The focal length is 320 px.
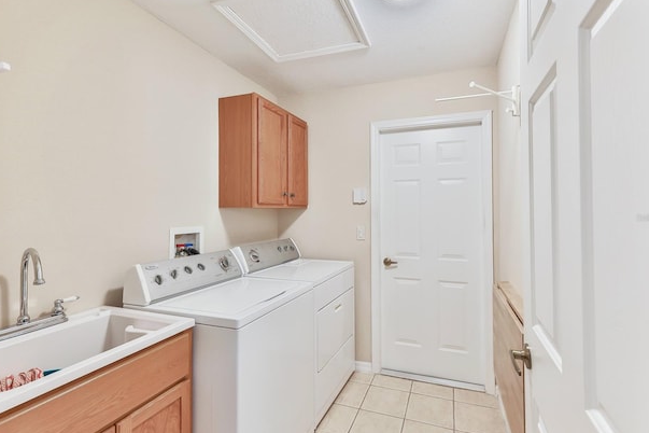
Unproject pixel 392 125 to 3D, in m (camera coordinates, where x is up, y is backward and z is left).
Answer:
(0.76, -2.70, -0.57)

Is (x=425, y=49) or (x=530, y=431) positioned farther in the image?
(x=425, y=49)

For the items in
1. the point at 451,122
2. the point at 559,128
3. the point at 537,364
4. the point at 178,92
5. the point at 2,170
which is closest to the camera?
the point at 559,128

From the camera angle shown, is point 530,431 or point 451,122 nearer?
point 530,431

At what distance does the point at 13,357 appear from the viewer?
3.80ft

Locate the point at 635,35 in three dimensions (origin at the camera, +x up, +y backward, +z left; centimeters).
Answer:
(22, -39, -38)

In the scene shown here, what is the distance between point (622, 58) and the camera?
0.42 metres

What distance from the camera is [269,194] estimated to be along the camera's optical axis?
94.4 inches

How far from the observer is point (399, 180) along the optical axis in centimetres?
275

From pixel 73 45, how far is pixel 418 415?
2819mm

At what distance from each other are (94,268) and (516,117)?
7.70ft

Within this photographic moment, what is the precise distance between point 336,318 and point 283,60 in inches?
75.3

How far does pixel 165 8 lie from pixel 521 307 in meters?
2.43

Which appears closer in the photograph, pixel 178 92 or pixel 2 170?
pixel 2 170

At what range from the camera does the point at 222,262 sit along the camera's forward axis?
82.4 inches

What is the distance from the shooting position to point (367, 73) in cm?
259

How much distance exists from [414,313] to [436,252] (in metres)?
0.55

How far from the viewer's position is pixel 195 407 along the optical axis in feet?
4.63

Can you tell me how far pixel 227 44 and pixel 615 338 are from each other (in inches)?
93.9

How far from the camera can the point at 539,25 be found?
0.77 metres

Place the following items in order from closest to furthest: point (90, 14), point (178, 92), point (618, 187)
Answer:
point (618, 187) → point (90, 14) → point (178, 92)

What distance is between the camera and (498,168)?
7.87 feet

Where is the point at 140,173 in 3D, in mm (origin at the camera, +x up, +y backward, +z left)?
(230, -1766, 992)
